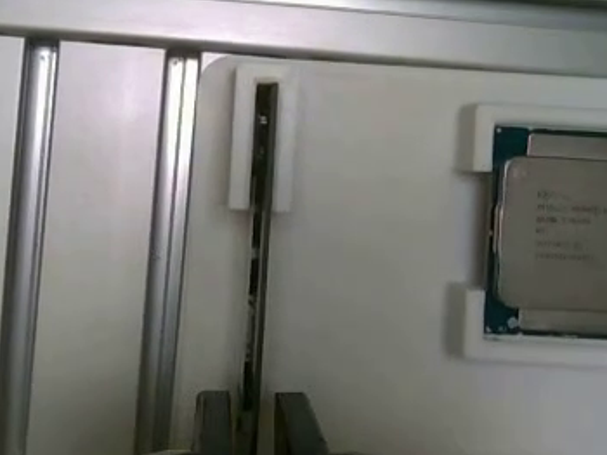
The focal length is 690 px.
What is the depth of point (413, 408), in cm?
17.7
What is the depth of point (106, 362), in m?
0.19
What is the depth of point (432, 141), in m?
0.18
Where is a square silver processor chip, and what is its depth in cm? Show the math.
Position in the image: (583, 226)
Opposite edges: (577, 312), (586, 159)
Span in the image = sqrt((586 - 577)**2 + (312 - 159)**2) = 153 px
Physical span ~ 3.7 cm
Distance = focal length * physical span / span in the image = 690 * 3.7 / 153 = 16.7 cm
